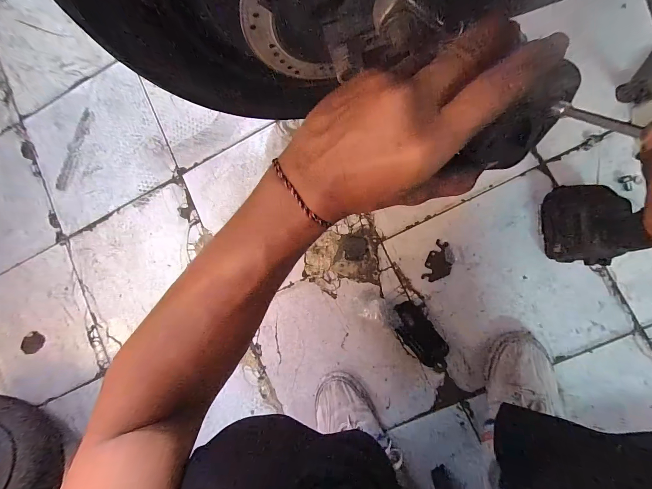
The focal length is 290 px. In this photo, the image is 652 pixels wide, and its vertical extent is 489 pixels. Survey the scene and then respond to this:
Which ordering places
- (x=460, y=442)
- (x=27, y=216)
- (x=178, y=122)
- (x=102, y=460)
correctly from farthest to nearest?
(x=27, y=216) → (x=178, y=122) → (x=460, y=442) → (x=102, y=460)

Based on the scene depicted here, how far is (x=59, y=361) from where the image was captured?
2.140 ft

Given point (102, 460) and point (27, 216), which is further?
point (27, 216)

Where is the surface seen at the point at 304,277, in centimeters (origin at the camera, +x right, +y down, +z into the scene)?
(-4.1, 6.3, 54.4)

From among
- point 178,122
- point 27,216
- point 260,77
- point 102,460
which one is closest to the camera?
point 102,460

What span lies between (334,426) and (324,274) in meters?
0.253

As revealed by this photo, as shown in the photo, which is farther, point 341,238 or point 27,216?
point 27,216

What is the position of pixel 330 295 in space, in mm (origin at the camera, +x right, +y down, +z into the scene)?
(9, 95, 535)

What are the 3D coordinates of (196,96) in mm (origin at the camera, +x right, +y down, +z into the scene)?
(-174, -198, 388)

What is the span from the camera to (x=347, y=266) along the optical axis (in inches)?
20.86

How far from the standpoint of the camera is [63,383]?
661mm

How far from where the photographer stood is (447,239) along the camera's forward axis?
0.505m

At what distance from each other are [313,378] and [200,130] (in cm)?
53.7

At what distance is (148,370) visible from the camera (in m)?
0.208

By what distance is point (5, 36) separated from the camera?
674 millimetres

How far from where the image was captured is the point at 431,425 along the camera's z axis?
49.8 cm

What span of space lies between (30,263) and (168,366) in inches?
26.62

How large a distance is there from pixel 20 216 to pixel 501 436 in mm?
1143

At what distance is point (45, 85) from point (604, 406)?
1253 mm

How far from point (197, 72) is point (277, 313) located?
1.316 feet

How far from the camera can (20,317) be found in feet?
2.164

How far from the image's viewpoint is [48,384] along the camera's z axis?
64.2 cm

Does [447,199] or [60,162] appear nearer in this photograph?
[447,199]
